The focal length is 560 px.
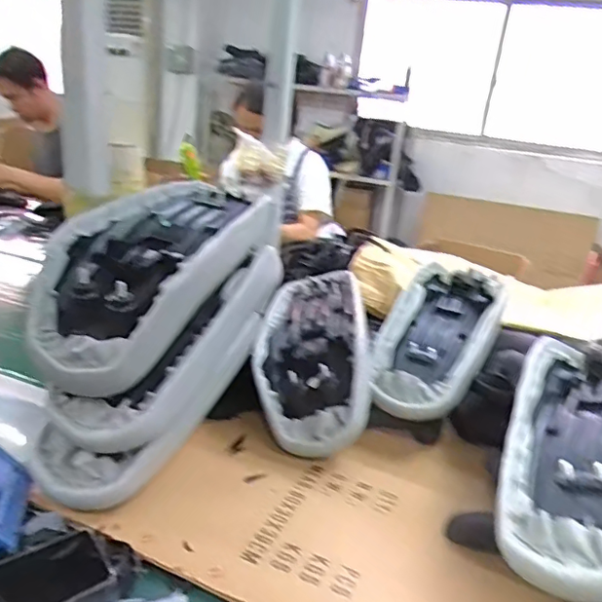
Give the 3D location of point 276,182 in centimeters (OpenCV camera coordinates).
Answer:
(-5.2, -24.6, 115.5)

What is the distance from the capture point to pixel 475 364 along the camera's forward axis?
2.763ft

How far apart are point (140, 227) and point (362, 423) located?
0.401 m

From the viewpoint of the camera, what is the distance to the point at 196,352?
26.24 inches

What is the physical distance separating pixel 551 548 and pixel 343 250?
87.4 cm

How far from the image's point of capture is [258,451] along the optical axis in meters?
0.789

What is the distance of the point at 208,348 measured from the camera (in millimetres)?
703

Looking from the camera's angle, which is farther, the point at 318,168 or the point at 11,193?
the point at 11,193

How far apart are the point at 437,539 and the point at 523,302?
40.24 inches

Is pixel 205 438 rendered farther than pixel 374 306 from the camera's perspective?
No

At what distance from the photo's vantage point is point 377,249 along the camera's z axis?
4.231ft

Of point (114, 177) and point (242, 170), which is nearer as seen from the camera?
point (114, 177)

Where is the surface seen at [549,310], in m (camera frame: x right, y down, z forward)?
(0.671, 0.025, 1.499)

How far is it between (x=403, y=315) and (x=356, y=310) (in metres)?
0.115

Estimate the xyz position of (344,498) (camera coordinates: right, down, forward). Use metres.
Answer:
(0.055, 0.251, 0.709)

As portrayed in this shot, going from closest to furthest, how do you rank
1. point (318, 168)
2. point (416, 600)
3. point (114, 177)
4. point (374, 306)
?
point (416, 600)
point (114, 177)
point (374, 306)
point (318, 168)

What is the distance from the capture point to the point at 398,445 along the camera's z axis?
2.728 feet

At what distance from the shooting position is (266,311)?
93.8cm

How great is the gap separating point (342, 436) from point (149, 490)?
0.252m

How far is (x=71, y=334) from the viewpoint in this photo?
0.610 m

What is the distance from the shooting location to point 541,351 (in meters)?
0.725

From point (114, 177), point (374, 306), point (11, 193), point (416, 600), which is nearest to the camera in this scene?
point (416, 600)

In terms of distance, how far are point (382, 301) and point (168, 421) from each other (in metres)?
0.673
